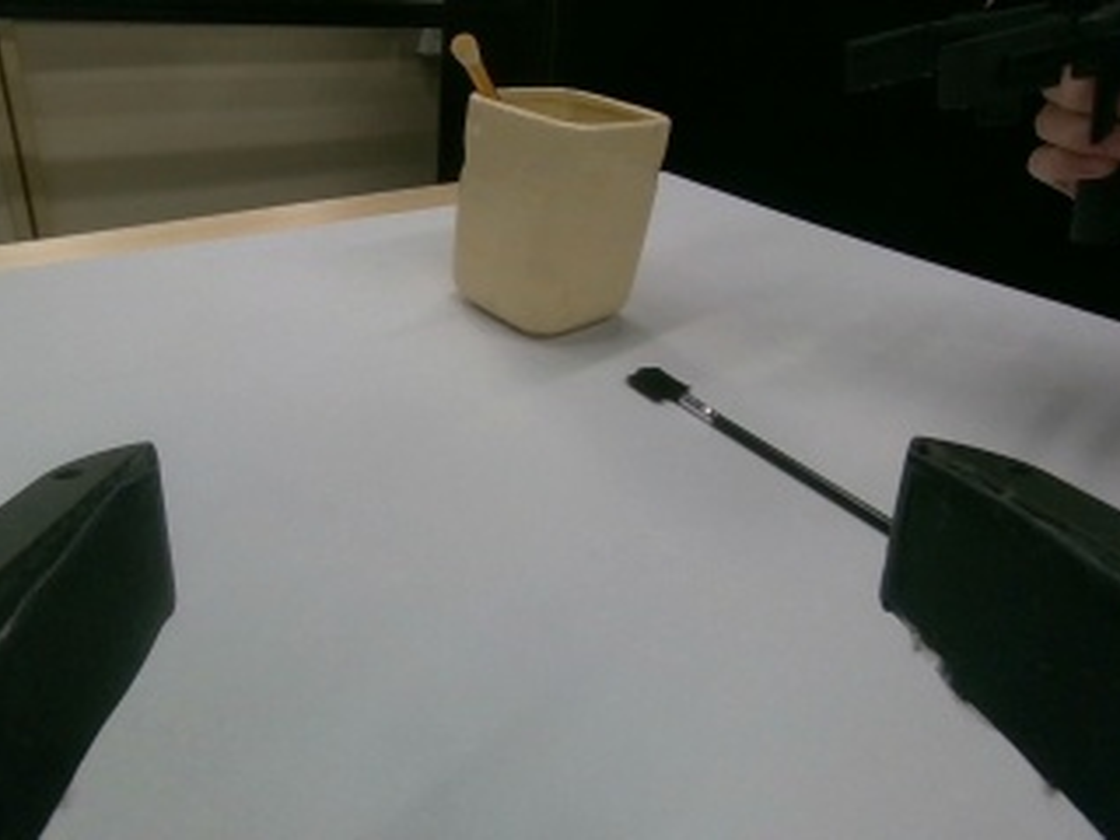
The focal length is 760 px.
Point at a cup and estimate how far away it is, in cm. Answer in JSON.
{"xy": [558, 211], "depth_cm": 36.0}
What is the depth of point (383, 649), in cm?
22.2
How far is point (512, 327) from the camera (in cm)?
41.1
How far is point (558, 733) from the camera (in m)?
0.20
